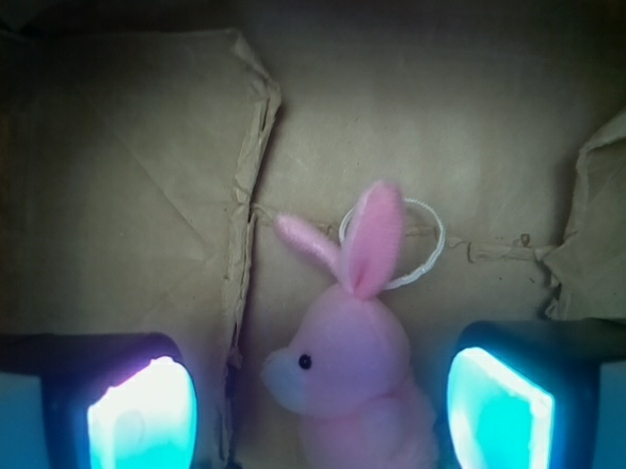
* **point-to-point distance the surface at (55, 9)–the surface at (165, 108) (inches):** 1.9
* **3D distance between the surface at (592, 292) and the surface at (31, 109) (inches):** 8.2
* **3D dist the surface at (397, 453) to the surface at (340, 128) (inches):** 3.8
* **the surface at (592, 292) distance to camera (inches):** 4.3
